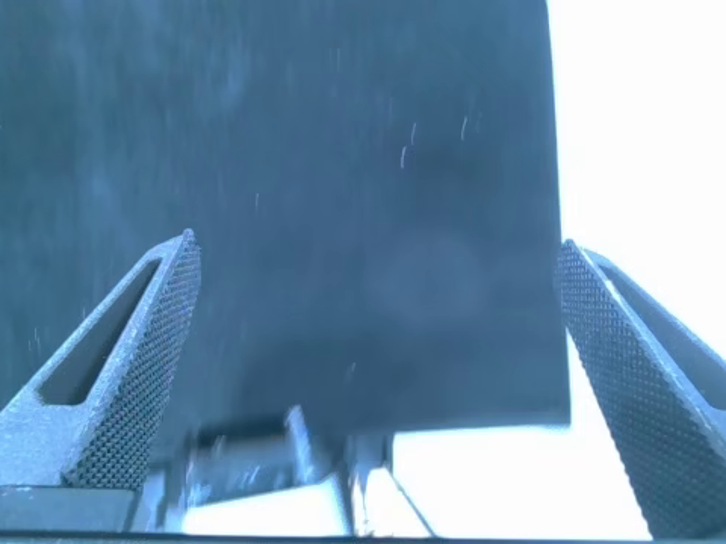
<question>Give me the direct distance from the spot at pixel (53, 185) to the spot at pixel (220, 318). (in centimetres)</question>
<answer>14.5cm.</answer>
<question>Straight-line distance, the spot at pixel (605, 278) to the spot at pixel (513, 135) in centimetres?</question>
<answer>30.6cm.</answer>
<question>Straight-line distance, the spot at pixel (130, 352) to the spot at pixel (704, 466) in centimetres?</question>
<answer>10.0cm.</answer>
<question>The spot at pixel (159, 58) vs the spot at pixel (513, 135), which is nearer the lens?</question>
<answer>The spot at pixel (159, 58).</answer>
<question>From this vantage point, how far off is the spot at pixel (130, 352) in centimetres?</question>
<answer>9.0cm.</answer>
